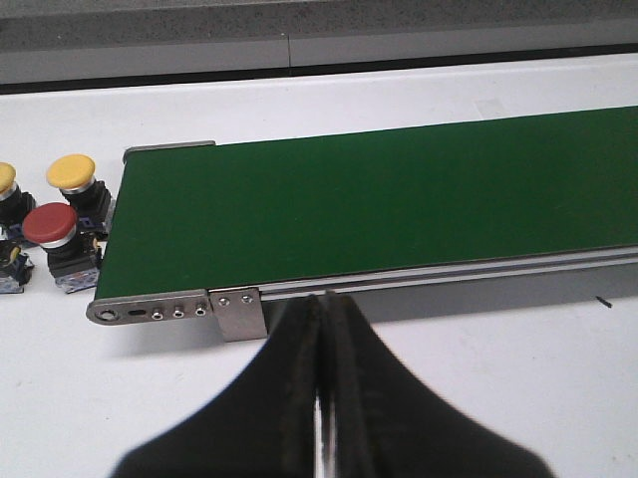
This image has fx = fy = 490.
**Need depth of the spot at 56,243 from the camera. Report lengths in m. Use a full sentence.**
The distance from the camera to the spot at 56,243 is 0.366 m.

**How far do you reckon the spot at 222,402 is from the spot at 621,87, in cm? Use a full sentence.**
The distance of the spot at 222,402 from the spot at 621,87 is about 66.3 cm.

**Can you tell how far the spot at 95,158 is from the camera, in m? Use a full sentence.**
The estimated depth of the spot at 95,158 from the camera is 0.526 m.

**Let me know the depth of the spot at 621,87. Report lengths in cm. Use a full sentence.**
In camera coordinates, the spot at 621,87 has a depth of 58.8 cm.

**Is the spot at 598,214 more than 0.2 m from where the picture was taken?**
Yes

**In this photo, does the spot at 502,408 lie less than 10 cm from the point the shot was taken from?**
No

